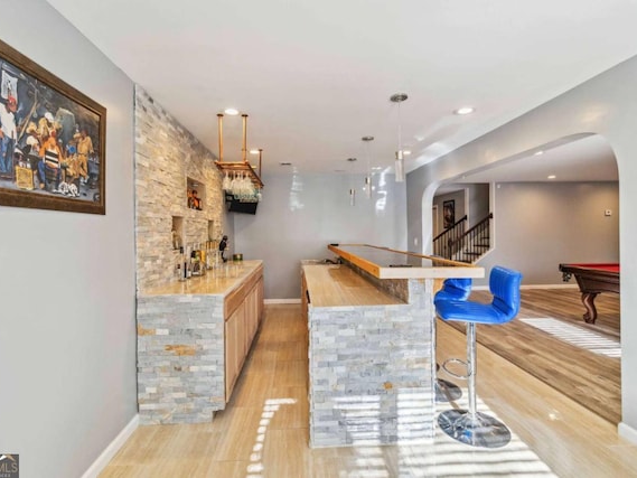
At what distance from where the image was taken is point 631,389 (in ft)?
7.66

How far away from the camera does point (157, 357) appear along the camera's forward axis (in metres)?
2.44

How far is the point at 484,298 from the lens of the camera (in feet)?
23.3

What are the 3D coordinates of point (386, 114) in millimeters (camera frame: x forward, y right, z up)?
(3271, 674, 1239)

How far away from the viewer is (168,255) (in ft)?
9.92

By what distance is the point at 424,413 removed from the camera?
2288 millimetres

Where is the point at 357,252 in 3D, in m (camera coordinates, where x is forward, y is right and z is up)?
(3.67, 0.43, -0.15)

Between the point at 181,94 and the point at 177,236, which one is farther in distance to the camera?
the point at 177,236

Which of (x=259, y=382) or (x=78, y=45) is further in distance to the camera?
(x=259, y=382)

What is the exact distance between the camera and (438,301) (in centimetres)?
265

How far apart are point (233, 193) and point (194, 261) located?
0.93m

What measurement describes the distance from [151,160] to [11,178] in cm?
141

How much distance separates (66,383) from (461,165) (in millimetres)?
4772

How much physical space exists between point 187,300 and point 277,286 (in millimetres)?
4110

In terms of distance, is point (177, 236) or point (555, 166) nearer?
point (177, 236)

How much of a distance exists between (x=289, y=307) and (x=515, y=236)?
5.72 m

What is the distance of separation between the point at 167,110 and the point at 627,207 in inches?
148

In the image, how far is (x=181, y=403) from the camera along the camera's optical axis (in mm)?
2464

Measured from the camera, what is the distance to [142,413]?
8.02 feet

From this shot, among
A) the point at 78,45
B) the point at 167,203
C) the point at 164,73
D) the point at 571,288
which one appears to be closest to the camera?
the point at 78,45

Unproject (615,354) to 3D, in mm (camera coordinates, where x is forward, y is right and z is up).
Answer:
(3871, 3392, -1322)

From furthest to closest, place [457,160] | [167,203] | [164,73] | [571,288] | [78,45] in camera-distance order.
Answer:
1. [571,288]
2. [457,160]
3. [167,203]
4. [164,73]
5. [78,45]

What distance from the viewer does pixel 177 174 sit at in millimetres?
3309
